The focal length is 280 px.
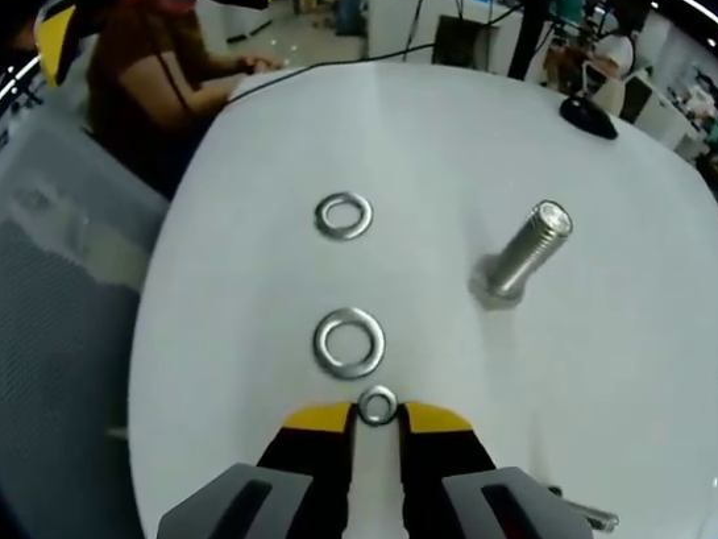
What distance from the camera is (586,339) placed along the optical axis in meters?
0.127

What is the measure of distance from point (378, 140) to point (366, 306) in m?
0.140

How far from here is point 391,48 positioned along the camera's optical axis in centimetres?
145.0

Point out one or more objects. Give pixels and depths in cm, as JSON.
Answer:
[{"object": "large bolt", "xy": [522, 257], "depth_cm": 10.7}, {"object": "small washer", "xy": [377, 407], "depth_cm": 11.9}, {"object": "large washer", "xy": [351, 343], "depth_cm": 13.5}]

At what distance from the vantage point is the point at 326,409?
9.4 centimetres

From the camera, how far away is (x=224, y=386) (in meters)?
0.125

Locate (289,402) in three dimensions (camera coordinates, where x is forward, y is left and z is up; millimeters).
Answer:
(122, 34, -64)

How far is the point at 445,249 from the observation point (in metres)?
0.159

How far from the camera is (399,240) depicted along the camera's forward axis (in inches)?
6.39

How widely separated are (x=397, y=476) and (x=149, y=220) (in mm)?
248

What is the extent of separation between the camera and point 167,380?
0.126m

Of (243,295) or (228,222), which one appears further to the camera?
(228,222)

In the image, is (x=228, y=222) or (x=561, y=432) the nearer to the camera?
(x=561, y=432)

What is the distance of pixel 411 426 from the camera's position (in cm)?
8.4

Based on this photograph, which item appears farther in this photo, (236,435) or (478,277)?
(478,277)

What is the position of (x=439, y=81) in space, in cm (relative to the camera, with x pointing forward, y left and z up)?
(27.0, -9.4, 22.7)

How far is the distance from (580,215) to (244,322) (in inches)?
10.04

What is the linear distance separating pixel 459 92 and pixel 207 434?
372mm
